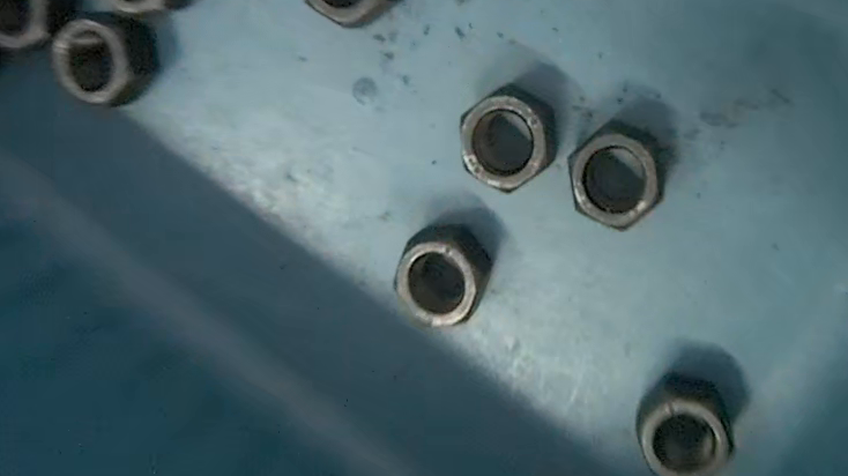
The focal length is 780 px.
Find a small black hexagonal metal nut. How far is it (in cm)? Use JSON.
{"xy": [101, 50], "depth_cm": 17.4}
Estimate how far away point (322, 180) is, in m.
0.173
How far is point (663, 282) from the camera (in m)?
0.162
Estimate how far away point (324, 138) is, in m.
0.171
